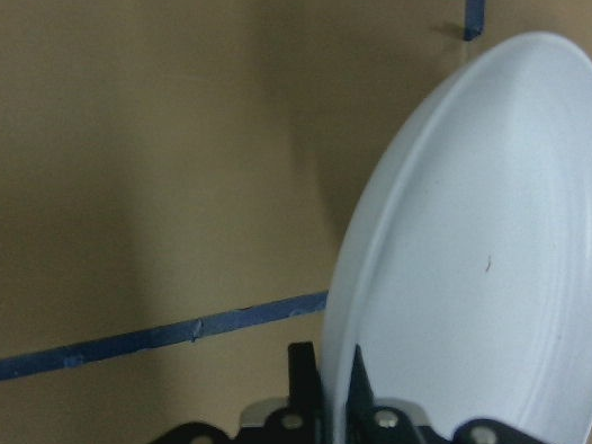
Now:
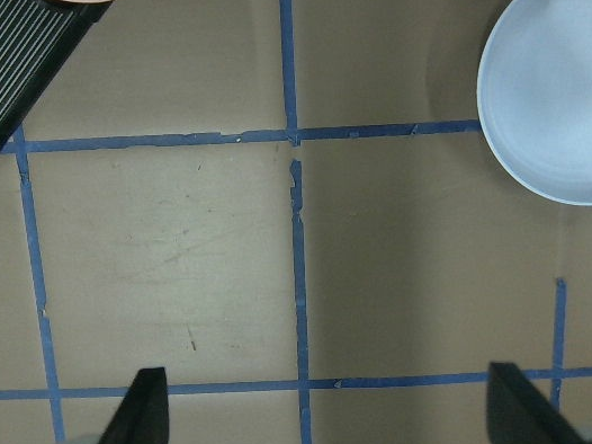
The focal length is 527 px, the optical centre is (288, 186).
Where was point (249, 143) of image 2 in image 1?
out of view
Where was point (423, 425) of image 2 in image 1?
out of view
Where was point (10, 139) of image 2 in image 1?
out of view
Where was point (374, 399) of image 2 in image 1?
out of view
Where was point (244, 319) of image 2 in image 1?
out of view
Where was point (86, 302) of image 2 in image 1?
out of view
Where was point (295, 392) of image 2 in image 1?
out of view
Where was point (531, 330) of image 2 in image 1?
out of view
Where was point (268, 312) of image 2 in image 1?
out of view
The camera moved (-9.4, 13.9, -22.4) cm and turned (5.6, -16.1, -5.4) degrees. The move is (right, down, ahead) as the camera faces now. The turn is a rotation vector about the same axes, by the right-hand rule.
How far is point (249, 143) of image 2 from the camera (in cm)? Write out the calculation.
Same point in image 1: out of view, so can't triangulate
Estimated depth ≈ 46.8 cm
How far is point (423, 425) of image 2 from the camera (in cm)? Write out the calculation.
Same point in image 1: out of view, so can't triangulate
Estimated depth ≈ 53.3 cm
